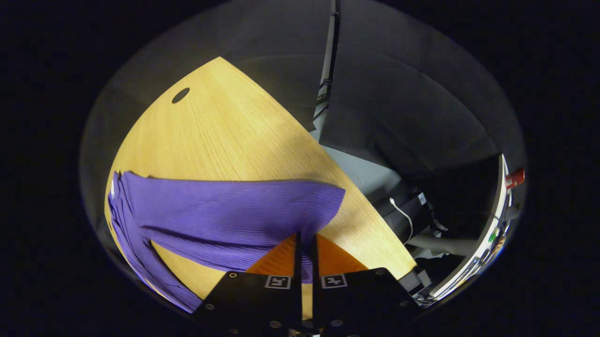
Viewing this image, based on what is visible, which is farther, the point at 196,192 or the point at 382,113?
the point at 382,113

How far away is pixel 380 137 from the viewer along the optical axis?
66.6 centimetres

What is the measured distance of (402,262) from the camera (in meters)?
0.121

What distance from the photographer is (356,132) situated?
75.5cm

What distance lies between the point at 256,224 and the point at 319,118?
3.224ft

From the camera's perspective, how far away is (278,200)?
14.7cm

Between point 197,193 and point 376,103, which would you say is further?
point 376,103

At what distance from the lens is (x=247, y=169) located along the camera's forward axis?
159mm

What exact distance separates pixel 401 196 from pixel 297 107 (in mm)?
695

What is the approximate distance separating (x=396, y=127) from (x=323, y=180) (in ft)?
1.955

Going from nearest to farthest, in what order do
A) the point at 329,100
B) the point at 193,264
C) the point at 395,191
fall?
the point at 193,264, the point at 329,100, the point at 395,191

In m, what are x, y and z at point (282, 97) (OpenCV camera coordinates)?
(-0.080, -0.386, 0.595)

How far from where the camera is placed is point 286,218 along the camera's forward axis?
0.143 m

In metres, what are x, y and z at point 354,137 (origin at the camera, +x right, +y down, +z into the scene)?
(0.306, -0.232, 0.802)

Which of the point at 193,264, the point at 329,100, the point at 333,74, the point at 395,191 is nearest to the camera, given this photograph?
the point at 193,264

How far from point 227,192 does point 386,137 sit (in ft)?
2.415

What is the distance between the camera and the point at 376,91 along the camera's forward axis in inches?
17.20

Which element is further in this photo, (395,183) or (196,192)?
(395,183)

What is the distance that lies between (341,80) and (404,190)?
2.766 feet

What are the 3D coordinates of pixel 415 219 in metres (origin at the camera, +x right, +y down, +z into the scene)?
(0.465, 0.215, 0.450)

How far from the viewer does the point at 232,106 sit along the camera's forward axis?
0.604 feet

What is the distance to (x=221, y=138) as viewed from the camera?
0.560 ft

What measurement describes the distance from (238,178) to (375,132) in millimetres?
709
